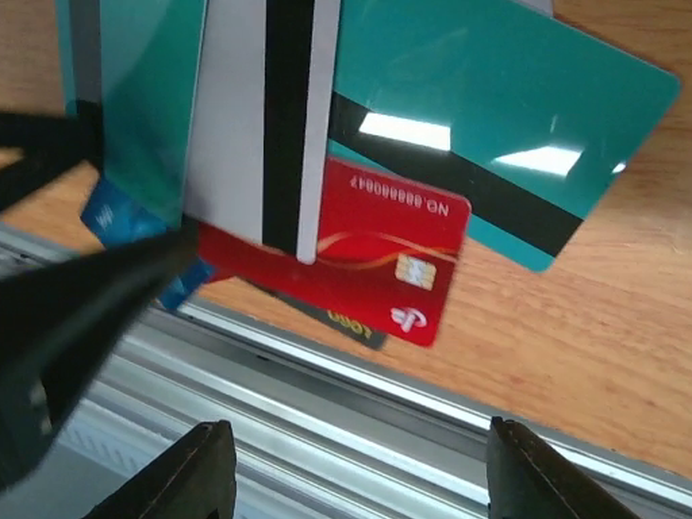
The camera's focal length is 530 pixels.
(1) Using depth, how far is pixel [126, 462] from pixel [79, 342]? Round it.
Solution: 20 centimeters.
(2) Under 20 centimeters from the camera, pixel [538, 106]? True or false?
Solution: True.
(3) Can you tell how far pixel [126, 462] is from the camera? Round it.
Solution: 31 centimeters.
(4) Compute the depth of pixel [127, 92] in camera coordinates. Round it.
Solution: 16 centimeters.
